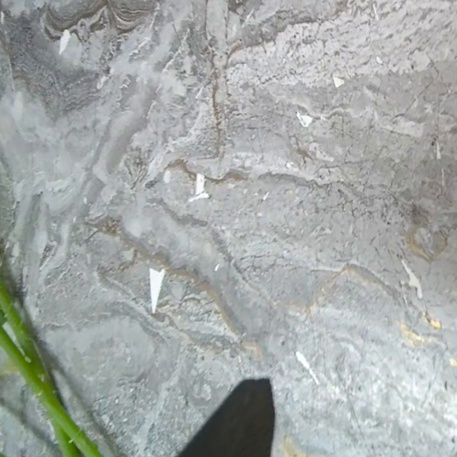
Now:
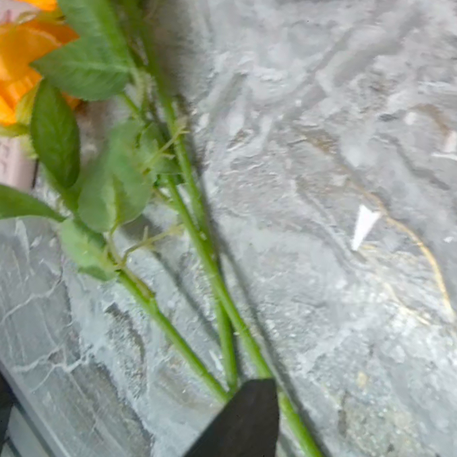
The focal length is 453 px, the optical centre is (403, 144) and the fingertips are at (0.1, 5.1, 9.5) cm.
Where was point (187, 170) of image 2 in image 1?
[6, 303]
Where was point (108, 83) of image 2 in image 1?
out of view
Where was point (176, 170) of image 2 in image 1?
out of view
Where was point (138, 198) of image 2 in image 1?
out of view
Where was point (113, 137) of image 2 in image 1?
out of view
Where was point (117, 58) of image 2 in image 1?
out of view
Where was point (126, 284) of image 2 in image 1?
out of view
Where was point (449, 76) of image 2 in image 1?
[184, 130]
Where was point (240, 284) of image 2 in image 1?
[74, 393]
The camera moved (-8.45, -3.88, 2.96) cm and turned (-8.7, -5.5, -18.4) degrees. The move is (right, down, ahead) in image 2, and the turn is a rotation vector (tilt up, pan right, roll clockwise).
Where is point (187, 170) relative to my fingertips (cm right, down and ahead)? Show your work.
Match in image 1: (6, 303)
Lens distortion: small
With the camera's turn undone = (6, 303) rotated by (8.7, 5.5, 18.4) degrees = (67, 109)
Disparity in x = 67 − 187 = -120 px
Pixels from centre = 67 − 403 = -336 px
Depth = (focal length × move right − pixels from centre × move ahead) ÷ disparity = (453 × (-8.45) − (-336) × 2.96) ÷ (-120) = (-3827.85 − (-994.56)) ÷ (-120) = -2833.29 ÷ (-120) = 23.6 cm
Right of the camera = (x − centre x) × depth ÷ focal length = (187 − 403) × 23.6 ÷ 453 = -11.3 cm
Down from the camera = (y − centre y) × depth ÷ focal length = (170 − 144) × 23.6 ÷ 453 = 1.4 cm
From the fingertips = (right, down, depth) − fingertips = (-11.3, 1.4, 23.6) − (0.1, 5.1, 9.5) = (-11.4, -3.7, 14.1) cm
Is that point where the fingertips would close? no
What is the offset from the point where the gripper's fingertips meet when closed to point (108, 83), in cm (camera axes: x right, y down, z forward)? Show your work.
Match in image 1: out of view, so can't triangulate
Depth by eye ≈ 26.0 cm
Right of the camera ≈ -16.9 cm
Down from the camera ≈ -3.3 cm
From the fingertips = (right, down, depth) − fingertips = (-16.9, -3.3, 26.0) − (0.1, 5.1, 9.5) = (-17.0, -8.4, 16.5) cm
Is that point where the fingertips would close? no
